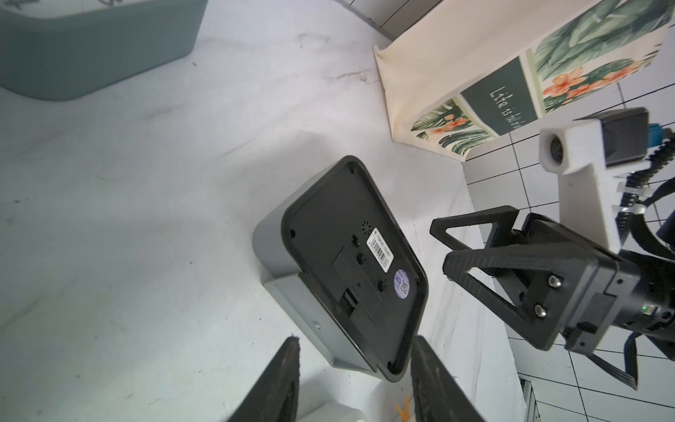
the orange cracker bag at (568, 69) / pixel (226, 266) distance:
Not in view
pixel of the canvas bag:
(512, 95)
